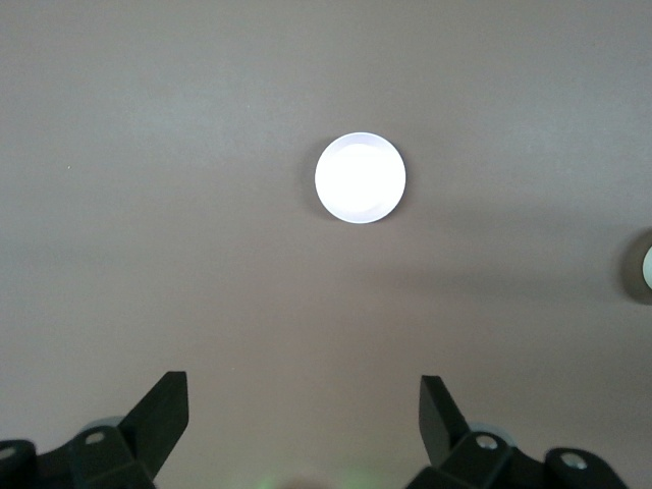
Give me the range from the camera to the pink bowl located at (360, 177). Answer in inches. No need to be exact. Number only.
22
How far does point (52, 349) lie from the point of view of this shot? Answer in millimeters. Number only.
656
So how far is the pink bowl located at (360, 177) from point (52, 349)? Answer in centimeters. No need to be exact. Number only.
58
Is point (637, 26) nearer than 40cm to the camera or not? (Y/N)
N.
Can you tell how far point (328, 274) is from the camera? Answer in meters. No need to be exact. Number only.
0.60
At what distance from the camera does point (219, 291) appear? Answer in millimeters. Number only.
619
